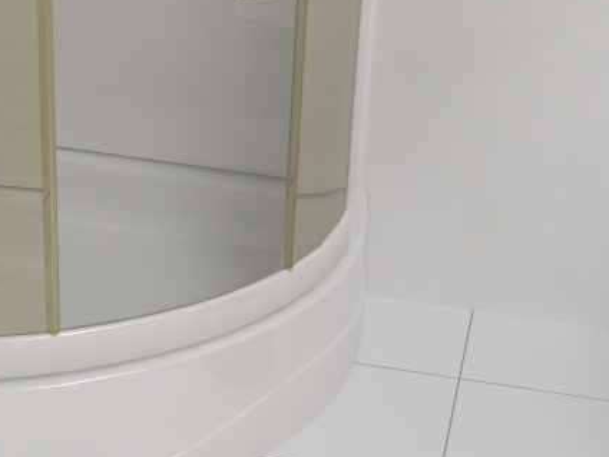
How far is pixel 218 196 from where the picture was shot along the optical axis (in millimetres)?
2555

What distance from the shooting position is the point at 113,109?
2579mm

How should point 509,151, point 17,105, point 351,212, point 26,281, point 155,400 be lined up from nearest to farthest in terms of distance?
point 17,105 < point 26,281 < point 155,400 < point 351,212 < point 509,151

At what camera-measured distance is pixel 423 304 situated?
2.62m

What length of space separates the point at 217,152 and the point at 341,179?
43 centimetres

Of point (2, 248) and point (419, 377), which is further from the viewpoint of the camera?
point (419, 377)

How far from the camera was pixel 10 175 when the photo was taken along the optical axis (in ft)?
5.71

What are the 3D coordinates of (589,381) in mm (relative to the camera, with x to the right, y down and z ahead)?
(539, 291, 2375)

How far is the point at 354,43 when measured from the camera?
2.13 metres

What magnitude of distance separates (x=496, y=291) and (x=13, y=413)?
108 centimetres

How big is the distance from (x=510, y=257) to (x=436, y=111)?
0.34 metres

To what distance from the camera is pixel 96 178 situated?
260 cm

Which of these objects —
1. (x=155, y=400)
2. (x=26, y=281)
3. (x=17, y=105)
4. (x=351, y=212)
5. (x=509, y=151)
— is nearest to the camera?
(x=17, y=105)

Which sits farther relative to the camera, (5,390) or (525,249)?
(525,249)

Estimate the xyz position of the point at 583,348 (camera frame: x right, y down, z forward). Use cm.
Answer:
(55, 24, 249)

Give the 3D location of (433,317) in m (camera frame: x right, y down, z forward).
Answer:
(0.26, 0.18, 2.57)

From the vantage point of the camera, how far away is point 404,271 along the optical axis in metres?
2.61

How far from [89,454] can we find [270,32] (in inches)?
35.6

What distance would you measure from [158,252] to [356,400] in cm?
52

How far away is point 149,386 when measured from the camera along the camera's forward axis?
1.93m

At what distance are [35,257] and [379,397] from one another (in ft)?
2.48

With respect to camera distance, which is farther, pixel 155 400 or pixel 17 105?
pixel 155 400

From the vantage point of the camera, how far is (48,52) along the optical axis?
5.49 feet
